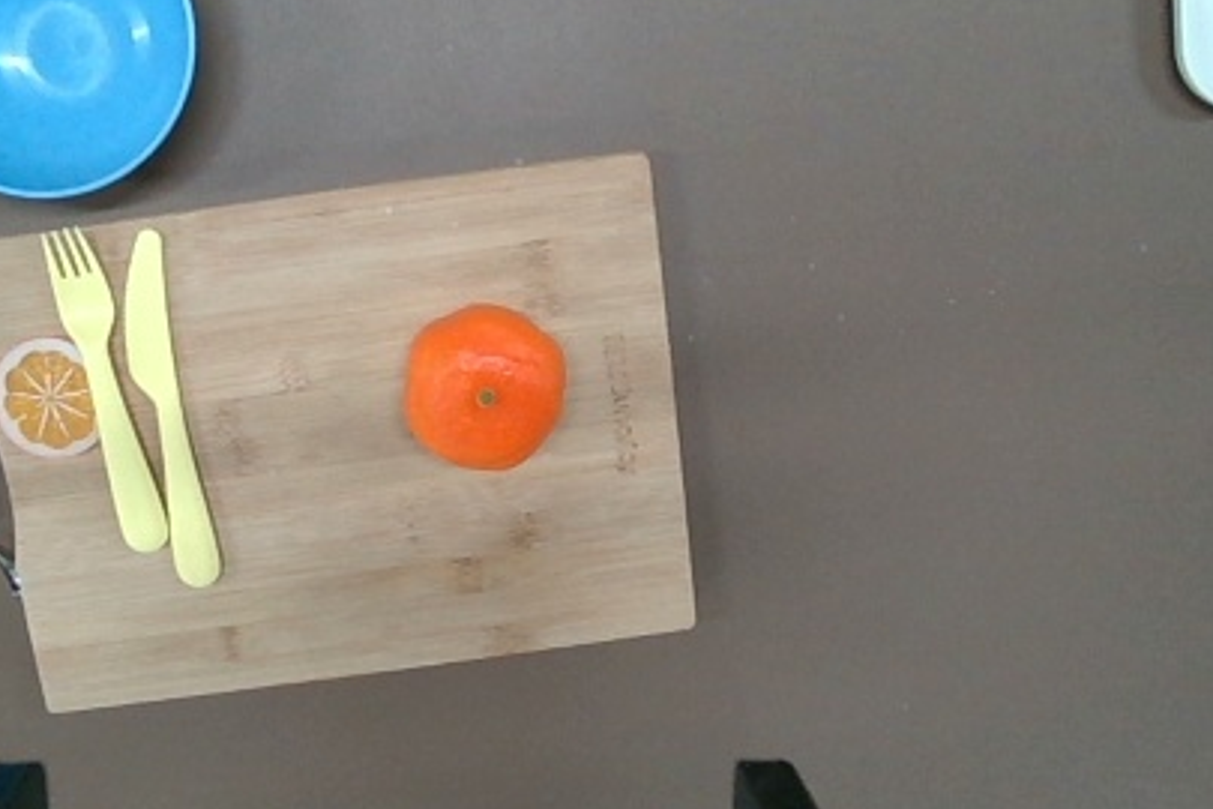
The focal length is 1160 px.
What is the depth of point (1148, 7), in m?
0.55
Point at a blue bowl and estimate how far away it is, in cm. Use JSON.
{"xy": [34, 43], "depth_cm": 52.3}
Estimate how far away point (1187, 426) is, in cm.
58.5
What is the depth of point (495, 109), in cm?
54.8
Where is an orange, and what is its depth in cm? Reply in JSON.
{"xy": [480, 367], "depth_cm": 49.7}
